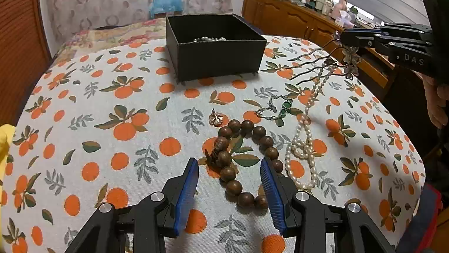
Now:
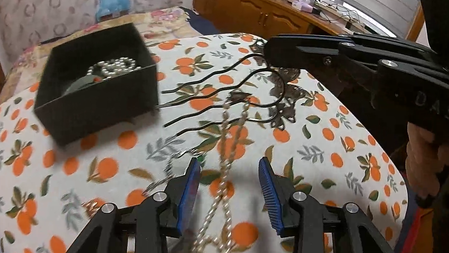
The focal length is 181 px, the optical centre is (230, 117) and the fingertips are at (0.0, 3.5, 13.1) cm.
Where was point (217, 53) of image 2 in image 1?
[287, 49]
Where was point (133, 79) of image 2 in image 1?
[242, 47]
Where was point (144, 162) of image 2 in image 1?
[249, 102]
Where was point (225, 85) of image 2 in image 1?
[297, 68]
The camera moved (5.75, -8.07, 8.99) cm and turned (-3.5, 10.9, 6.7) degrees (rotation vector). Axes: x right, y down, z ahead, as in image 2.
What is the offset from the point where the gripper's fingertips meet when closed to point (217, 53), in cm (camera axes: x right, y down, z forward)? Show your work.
Match in image 1: (287, 49)
Lens distortion: too large to triangulate
Estimated depth ≈ 28.7 cm
Right of the camera ≈ -2.2 cm
Down from the camera ≈ -10.5 cm
Offset = (right, down, depth) - fingertips = (-2.2, -10.5, 28.7) - (0.0, 3.5, 13.1) = (-2.2, -14.0, 15.6) cm
Would the fingertips close on that exact spot? no
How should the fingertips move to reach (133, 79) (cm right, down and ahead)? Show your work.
Match in image 1: (242, 47)
Lens distortion: too large to triangulate
Estimated depth ≈ 13.9 cm
Right of the camera ≈ -8.4 cm
Down from the camera ≈ -3.3 cm
Offset = (right, down, depth) - fingertips = (-8.4, -3.3, 13.9) - (0.0, 3.5, 13.1) = (-8.4, -6.8, 0.8) cm
Would the fingertips close on that exact spot? no
